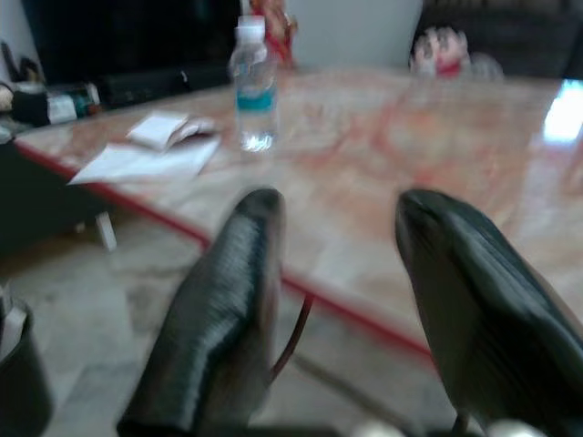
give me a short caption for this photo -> a robot gripper reaching toward a marble-patterned table.
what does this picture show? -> a blurry view past two dark gripper fingers toward a marbled table with a red edge, with a clear plastic bottle and some white papers or cloths on it.
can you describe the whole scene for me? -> two dark gripper fingers fill the foreground, in front of a pinkish marbled tabletop with a red edge. a clear bottle with a blue-green label stands near some flat white items on the table, and a dark screen and a few blurry figures are in the back. the floor below is greyish, with a dark bin-like container at the lower left.
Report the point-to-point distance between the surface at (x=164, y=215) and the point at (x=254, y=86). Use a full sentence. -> Measured in 3D, the distance from the surface at (x=164, y=215) to the point at (x=254, y=86) is 7.7 inches.
